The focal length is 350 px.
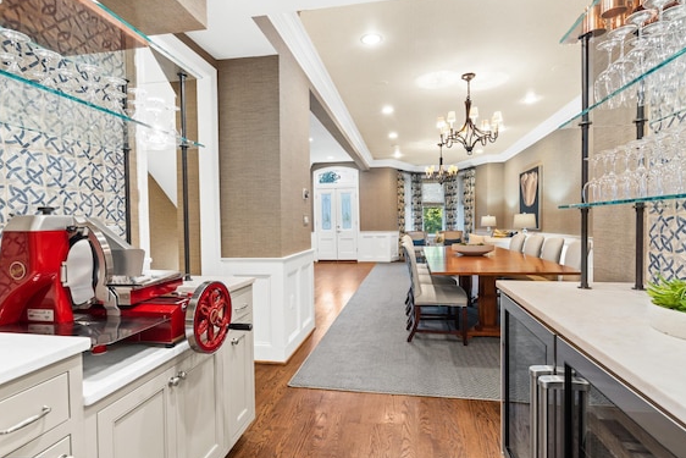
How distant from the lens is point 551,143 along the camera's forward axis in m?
6.07

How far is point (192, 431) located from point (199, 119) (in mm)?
2307

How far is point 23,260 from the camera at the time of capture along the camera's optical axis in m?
1.02

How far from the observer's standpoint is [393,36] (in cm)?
311

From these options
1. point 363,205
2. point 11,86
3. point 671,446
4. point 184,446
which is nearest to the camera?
point 671,446

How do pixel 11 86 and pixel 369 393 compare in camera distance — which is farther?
pixel 369 393

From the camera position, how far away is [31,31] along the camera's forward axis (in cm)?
122

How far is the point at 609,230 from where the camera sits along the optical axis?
1646 mm

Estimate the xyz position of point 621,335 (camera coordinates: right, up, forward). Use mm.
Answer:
(722, -274, 885)

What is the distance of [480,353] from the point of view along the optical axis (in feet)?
9.85

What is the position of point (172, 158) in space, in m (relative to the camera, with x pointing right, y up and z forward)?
(-1.62, 0.68, 3.36)

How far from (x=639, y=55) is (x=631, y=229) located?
0.72m

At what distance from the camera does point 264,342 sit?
2.93 metres

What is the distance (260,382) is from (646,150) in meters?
2.57

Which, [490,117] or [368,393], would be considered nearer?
[368,393]

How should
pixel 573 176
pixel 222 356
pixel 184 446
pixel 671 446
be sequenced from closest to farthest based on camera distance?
pixel 671 446 → pixel 184 446 → pixel 222 356 → pixel 573 176

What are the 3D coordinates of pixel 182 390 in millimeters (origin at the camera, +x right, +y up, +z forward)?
(-586, -590, 1294)

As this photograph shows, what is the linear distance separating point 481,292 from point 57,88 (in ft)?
11.2

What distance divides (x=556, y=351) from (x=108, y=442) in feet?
4.28

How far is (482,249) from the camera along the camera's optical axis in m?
4.00

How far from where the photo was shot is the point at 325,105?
432 cm

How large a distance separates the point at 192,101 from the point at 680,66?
9.72ft
